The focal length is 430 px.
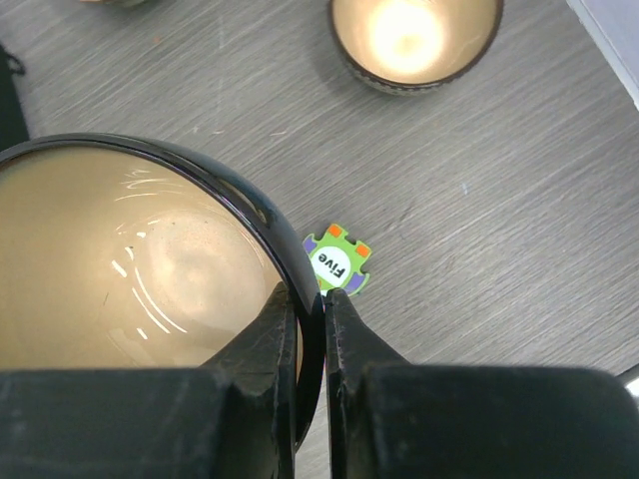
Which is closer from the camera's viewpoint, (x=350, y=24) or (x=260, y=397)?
(x=260, y=397)

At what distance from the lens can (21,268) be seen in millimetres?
146

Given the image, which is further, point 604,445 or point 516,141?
point 516,141

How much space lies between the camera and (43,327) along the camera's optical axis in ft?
0.512

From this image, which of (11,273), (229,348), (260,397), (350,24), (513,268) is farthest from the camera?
(513,268)

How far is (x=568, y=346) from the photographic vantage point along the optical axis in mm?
319

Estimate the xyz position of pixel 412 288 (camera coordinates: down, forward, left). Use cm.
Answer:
(3.8, 32.8, -7.1)

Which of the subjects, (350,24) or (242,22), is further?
(242,22)

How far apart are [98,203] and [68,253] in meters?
0.024

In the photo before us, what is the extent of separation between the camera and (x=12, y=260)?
14.2 cm

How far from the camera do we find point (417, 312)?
1.075ft

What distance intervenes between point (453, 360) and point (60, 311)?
10.53 inches

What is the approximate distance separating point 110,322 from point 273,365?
0.387ft

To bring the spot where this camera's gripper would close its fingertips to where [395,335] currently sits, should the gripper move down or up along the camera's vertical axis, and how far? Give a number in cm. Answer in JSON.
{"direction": "down", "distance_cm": 5.4}

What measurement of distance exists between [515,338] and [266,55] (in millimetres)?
292

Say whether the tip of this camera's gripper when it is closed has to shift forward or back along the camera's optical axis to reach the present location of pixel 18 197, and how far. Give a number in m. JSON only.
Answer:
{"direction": "back", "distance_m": 0.019}

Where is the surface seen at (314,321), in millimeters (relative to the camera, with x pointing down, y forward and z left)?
(22, 115, 1)

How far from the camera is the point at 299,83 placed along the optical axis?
1.114 ft

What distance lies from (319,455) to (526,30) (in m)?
0.363

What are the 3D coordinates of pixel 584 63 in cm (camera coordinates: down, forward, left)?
(-13.4, 32.5, -20.1)

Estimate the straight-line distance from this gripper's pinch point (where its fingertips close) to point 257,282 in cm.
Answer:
3.0

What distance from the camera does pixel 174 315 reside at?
179 millimetres

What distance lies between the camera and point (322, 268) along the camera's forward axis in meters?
0.315

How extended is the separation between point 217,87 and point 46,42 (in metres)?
0.150

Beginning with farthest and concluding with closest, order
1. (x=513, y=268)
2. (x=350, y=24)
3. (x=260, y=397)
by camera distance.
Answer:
(x=513, y=268)
(x=350, y=24)
(x=260, y=397)

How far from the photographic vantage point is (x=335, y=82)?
0.338m

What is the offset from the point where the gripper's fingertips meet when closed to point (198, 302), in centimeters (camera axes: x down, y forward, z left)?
(0.6, 3.0, 4.8)
